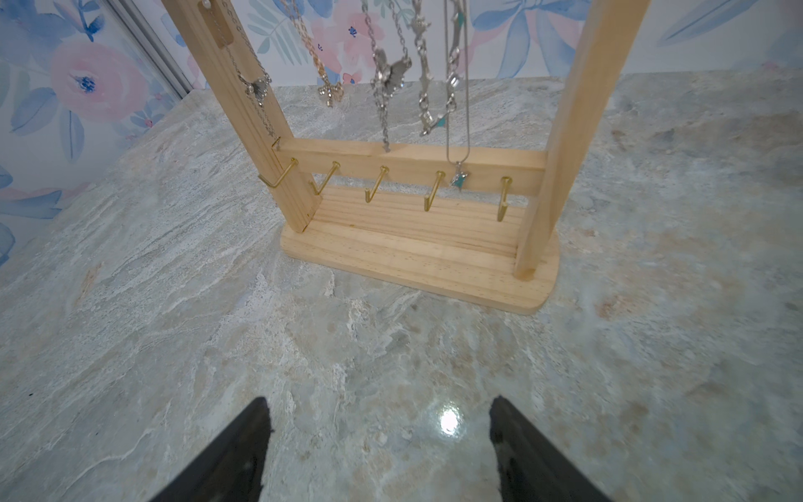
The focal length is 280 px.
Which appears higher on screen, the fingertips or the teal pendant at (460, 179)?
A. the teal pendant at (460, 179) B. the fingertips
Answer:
A
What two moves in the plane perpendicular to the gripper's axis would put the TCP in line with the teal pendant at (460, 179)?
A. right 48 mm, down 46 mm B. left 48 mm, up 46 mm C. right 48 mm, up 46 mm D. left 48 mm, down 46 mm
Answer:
C
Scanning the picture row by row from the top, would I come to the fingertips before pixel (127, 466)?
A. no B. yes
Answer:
B
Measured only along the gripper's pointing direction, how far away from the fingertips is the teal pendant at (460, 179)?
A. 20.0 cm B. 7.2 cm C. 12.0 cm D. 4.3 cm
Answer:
C
